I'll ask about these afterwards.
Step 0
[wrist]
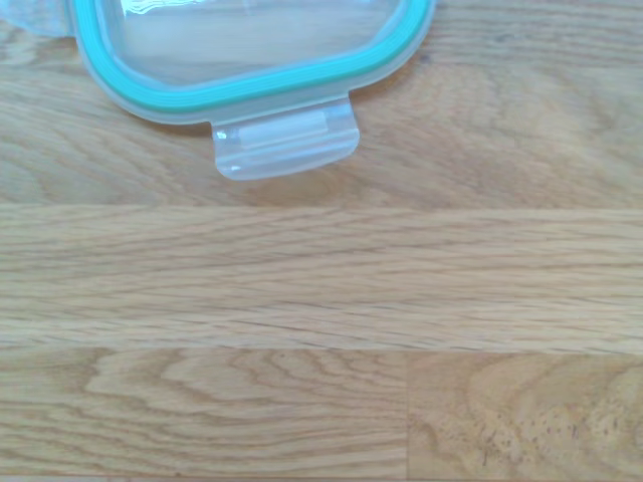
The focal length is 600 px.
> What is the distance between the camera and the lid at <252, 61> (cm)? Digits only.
22
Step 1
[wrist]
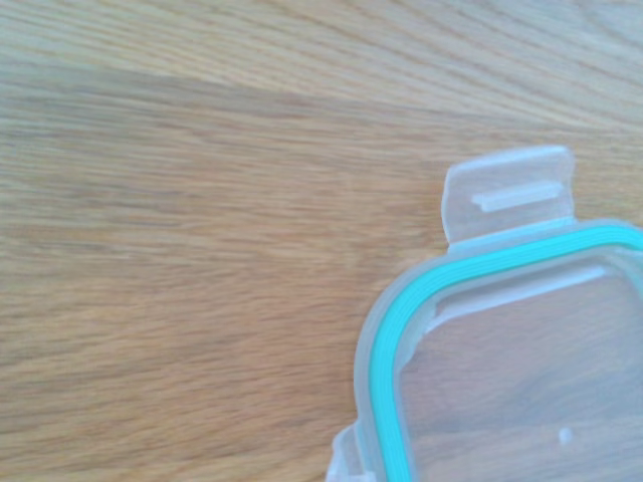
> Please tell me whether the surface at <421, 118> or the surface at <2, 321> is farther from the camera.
surface at <421, 118>
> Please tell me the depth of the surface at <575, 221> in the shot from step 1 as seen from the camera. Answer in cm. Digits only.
21
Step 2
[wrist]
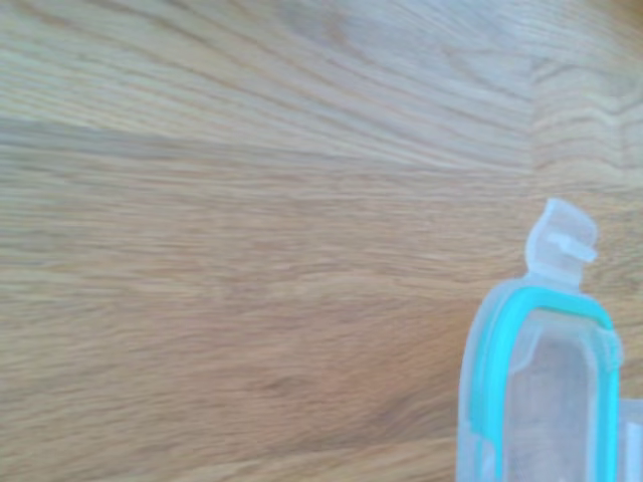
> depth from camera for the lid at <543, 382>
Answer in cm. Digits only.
24
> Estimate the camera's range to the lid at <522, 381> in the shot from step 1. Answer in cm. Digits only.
20
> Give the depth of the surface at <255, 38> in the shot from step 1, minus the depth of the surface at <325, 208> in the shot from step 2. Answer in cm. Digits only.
-3
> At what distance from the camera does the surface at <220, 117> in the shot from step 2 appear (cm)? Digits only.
19
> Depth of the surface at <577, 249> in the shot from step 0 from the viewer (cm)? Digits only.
22
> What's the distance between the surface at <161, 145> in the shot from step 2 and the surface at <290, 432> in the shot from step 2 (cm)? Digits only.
10
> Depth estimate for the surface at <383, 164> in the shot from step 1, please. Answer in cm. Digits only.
19
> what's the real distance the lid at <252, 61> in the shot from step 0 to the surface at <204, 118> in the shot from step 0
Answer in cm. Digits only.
3
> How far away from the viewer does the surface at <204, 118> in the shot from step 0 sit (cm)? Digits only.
21
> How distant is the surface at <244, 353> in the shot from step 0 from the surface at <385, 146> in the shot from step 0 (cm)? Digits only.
9
